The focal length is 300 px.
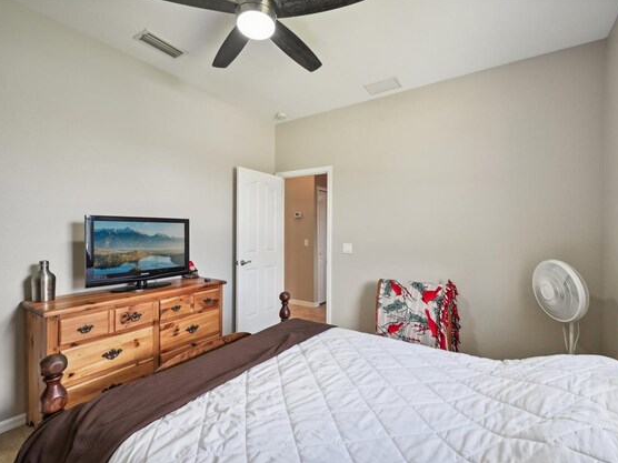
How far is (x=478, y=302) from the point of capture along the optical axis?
2.70 meters

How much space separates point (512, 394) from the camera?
3.52 ft

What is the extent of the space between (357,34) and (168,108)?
184 centimetres

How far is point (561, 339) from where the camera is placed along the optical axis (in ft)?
7.79

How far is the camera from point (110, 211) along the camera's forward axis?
2.47 m

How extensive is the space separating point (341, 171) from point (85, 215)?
2477 millimetres

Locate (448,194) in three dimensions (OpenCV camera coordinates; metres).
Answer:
(1.35, -0.35, 2.86)

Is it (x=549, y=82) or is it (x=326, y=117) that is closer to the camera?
(x=549, y=82)

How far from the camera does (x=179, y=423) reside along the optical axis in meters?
0.97

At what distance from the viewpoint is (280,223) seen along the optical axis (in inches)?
157

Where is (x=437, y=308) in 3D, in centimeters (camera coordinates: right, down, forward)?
(116, 69, 267)

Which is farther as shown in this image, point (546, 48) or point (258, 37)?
point (546, 48)

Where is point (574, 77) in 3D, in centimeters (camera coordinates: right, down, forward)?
(210, -122, 233)

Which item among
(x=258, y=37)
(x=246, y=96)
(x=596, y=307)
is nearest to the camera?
(x=258, y=37)

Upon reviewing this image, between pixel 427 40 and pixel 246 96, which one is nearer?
pixel 427 40

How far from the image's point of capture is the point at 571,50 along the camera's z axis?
2335mm

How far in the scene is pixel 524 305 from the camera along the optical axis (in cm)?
251

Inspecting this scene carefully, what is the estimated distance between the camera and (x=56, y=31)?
86.0 inches

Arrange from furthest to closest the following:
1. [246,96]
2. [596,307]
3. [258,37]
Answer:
[246,96] → [596,307] → [258,37]

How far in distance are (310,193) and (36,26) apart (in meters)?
3.78

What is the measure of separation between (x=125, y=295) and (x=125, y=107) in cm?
159

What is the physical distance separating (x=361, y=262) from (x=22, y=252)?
2.86 metres

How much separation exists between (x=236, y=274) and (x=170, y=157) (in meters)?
1.42
